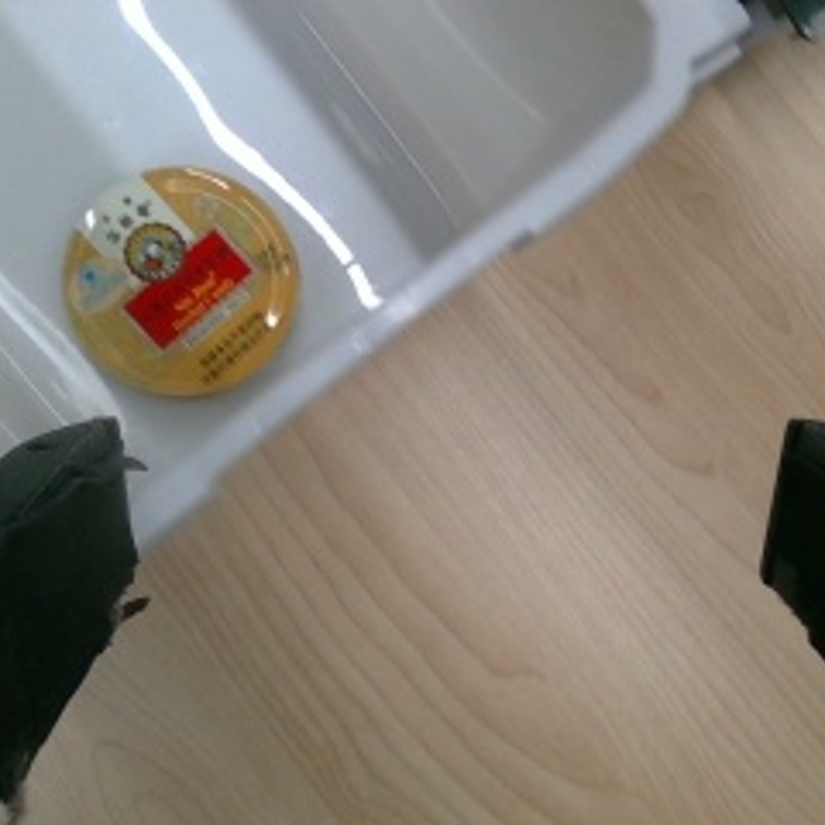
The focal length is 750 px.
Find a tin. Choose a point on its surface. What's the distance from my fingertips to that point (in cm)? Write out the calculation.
Where the fingertips would meet: at (446, 455), depth ≈ 11.2 cm
Tin: at (180, 276), depth ≈ 21.9 cm
Ahead = object depth - fingertip depth = 21.9 - 11.2 = 10.7 cm
Right of the fingertips ≈ -6.9 cm
Down from the fingertips ≈ -4.6 cm
Total distance = √(ahead² + right² + down²) = √(10.7² + (-6.9)² + (-4.6)²) = 13.5 cm
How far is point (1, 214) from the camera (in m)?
0.241
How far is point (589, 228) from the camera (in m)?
0.267
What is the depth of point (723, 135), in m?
0.276
